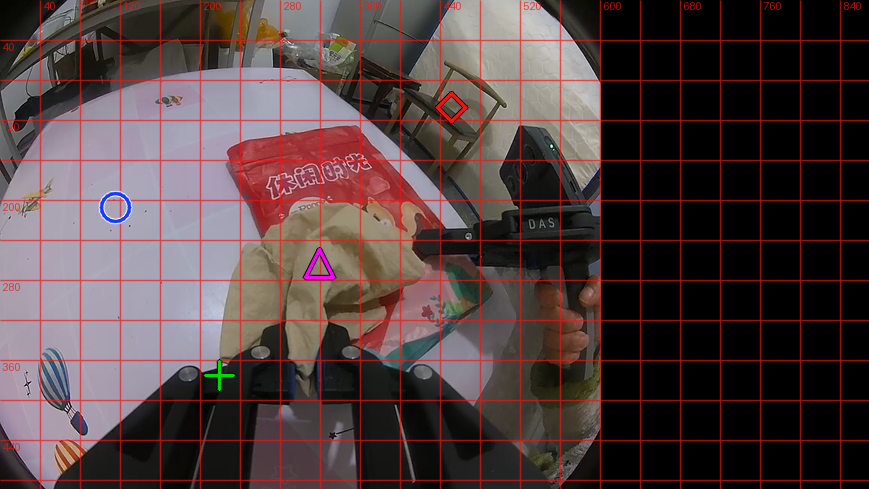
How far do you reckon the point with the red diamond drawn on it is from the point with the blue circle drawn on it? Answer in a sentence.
A string stretched from the point with the red diamond drawn on it to the point with the blue circle drawn on it would measure 1779 millimetres.
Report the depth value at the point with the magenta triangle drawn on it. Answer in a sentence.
The estimated depth of the point with the magenta triangle drawn on it from the camera is 113 millimetres.
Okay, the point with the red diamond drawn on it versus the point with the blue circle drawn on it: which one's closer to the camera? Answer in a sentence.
Weighing the point with the red diamond drawn on it against the point with the blue circle drawn on it for camera distance, the nearer is the point with the blue circle drawn on it.
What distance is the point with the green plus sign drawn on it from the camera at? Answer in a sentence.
Seen from the camera, the point with the green plus sign drawn on it lies at a depth of 69 millimetres.
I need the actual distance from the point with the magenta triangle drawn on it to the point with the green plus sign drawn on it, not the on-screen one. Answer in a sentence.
A string stretched from the point with the magenta triangle drawn on it to the point with the green plus sign drawn on it would measure 68 millimetres.
